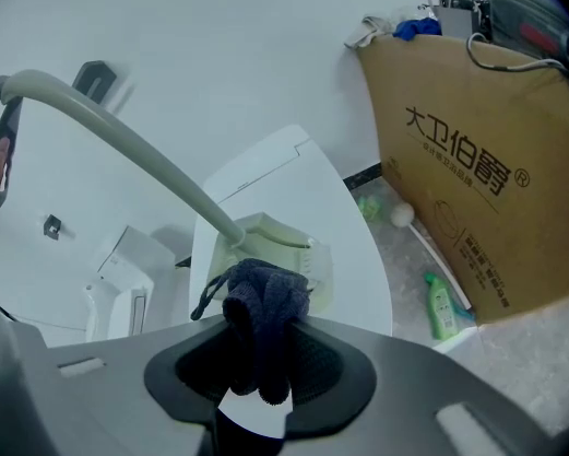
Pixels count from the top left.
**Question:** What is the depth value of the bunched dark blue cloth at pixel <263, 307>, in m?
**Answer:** It's about 0.090 metres away.

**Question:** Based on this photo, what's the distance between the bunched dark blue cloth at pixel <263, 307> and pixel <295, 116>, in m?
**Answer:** About 0.672 metres.

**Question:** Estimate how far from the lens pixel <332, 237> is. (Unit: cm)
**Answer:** About 25.0 centimetres.

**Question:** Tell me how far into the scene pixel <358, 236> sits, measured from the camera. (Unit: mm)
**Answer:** Depth: 232 millimetres.

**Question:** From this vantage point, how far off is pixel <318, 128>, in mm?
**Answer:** Around 616 millimetres.

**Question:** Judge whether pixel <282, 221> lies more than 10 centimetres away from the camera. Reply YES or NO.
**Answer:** YES

